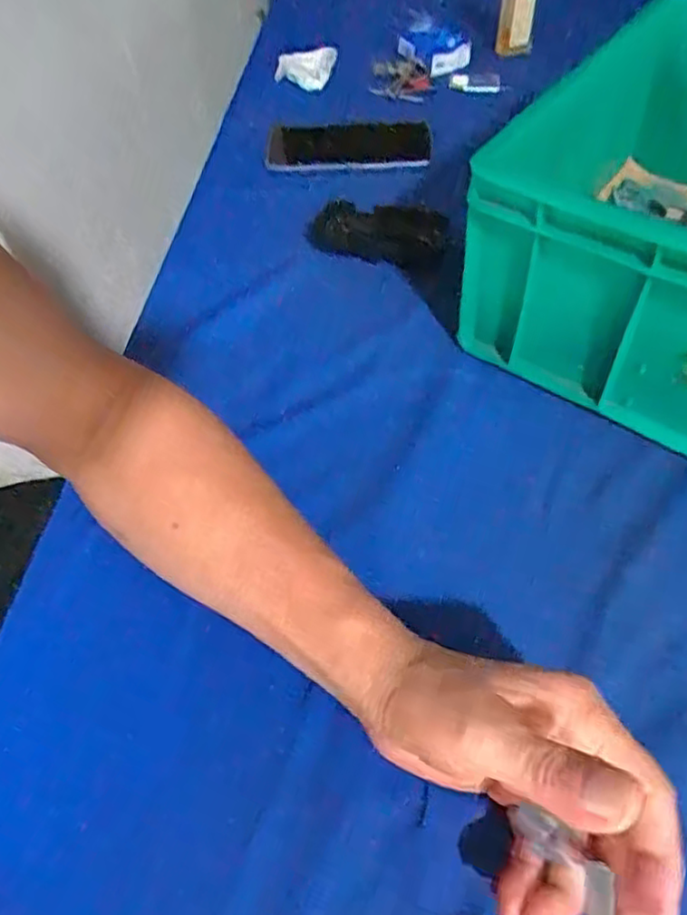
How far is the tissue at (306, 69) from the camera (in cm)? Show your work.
Edges: (276, 68), (334, 68)
Real span: about 6.5 cm
Apparent span = 334 - 276 = 58 px
Focal length: about 660 px
Distance from the camera = focal length * real span / apparent span = 660 * 6.5 / 58 = 74.0 cm
